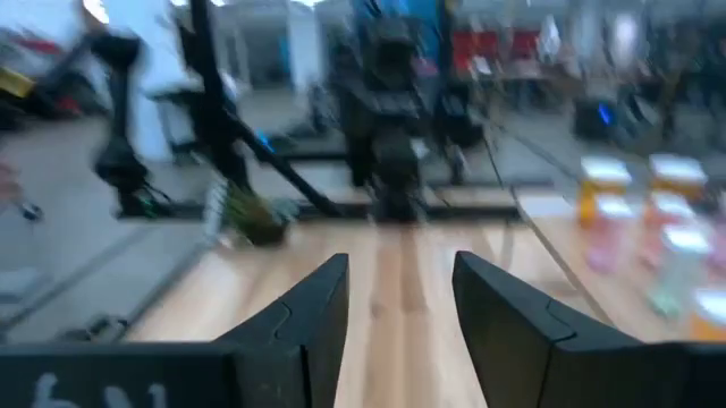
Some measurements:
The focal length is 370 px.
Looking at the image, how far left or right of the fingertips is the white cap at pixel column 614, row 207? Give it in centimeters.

right: 20.6

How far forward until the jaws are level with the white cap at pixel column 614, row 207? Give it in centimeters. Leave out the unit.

20.7

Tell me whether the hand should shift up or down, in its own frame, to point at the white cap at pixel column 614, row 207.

down

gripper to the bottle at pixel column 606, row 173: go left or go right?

right

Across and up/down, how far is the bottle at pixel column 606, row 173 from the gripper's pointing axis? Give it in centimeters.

right: 24.7; down: 5.1

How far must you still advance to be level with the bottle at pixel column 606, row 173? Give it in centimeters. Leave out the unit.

28.9

